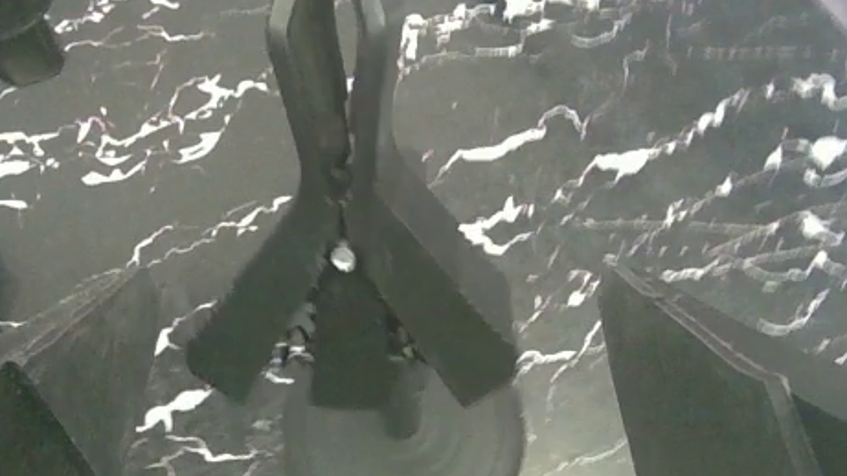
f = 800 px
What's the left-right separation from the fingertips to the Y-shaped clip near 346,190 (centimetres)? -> Left 0.5cm.
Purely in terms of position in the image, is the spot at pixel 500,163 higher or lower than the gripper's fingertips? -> Higher.
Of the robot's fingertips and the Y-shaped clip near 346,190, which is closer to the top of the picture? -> The Y-shaped clip near 346,190.
